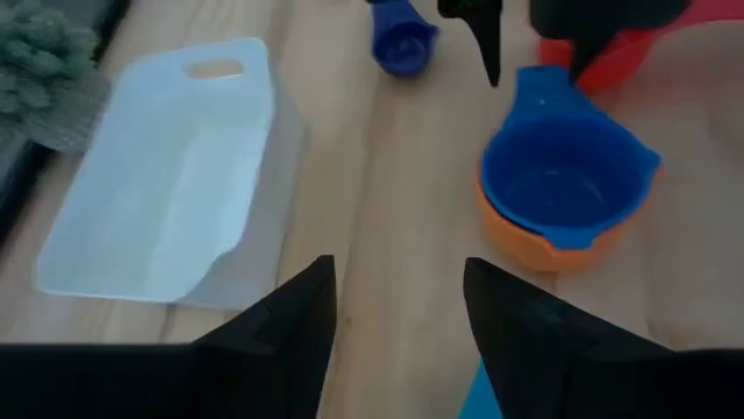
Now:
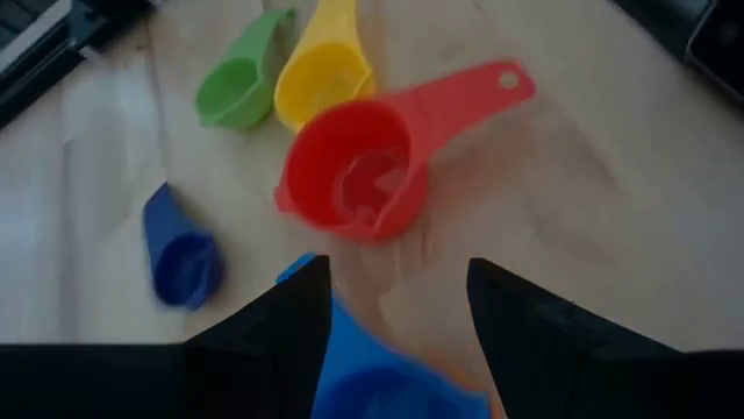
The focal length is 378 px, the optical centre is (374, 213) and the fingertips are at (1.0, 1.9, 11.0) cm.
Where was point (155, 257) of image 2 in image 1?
[381, 26]
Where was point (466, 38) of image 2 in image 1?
out of view
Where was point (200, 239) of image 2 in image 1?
[426, 27]
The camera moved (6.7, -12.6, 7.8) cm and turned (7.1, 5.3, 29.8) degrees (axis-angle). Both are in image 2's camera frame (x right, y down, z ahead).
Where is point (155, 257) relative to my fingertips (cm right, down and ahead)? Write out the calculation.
In image 1: (381, 26)
Lens distortion: small
Corrected for the turn = (381, 26) rotated by (-7.1, -5.3, -29.8) degrees = (269, 106)
Shift in y = 106 - 257 = -151 px
Pixels from centre = 106 - 213 = -107 px
Depth = (focal length * move down - pixels from centre * move ahead) / shift = (378 * (-12.6) - (-107) * 7.8) / (-151) = (-4762.8 - (-834.6)) / (-151) = -3928.2 / (-151) = 26.0 cm
Right of the camera ≈ -15.3 cm
Down from the camera ≈ 3.1 cm
Offset = (right, down, depth) - fingertips = (-15.3, 3.1, 26.0) - (1.0, 1.9, 11.0) = (-16.3, 1.2, 15.0) cm
Between the fingers? no
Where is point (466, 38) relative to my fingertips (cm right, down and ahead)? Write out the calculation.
In image 1: out of view, so can't triangulate
Depth by eye ≈ 24.3 cm
Right of the camera = (x - centre x) * depth / focal length = (466 - 374) * 24.3 / 378 = 5.9 cm
Down from the camera = (y - centre y) * depth / focal length = (38 - 213) * 24.3 / 378 = -11.2 cm
Offset = (right, down, depth) - fingertips = (5.9, -11.2, 24.3) - (1.0, 1.9, 11.0) = (4.9, -13.1, 13.3) cm
Between the fingers? no
